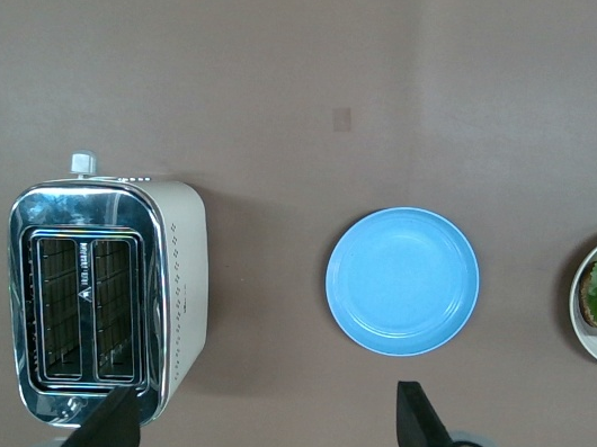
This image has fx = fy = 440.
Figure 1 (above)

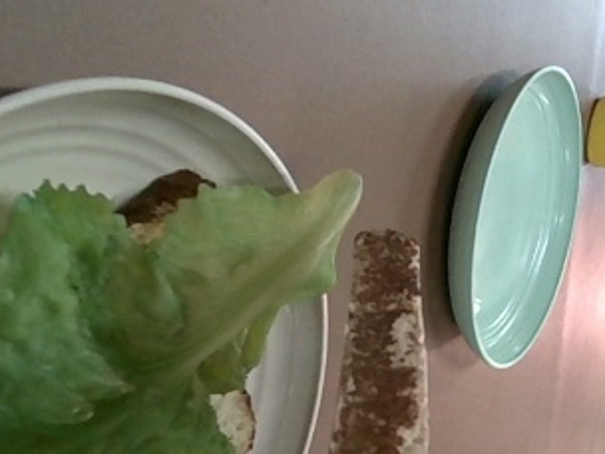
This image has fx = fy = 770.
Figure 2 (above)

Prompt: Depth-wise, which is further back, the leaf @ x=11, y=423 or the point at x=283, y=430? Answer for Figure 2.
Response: The point at x=283, y=430

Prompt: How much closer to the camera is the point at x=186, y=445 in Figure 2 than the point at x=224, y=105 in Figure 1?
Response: 0.341 m

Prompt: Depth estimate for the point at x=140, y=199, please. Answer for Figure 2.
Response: 0.248 m

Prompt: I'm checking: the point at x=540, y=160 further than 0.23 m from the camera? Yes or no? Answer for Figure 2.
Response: Yes

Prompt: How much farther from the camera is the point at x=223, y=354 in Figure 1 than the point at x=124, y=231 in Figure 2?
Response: 0.384 m

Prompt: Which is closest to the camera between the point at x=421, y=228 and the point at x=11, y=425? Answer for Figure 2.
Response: The point at x=11, y=425

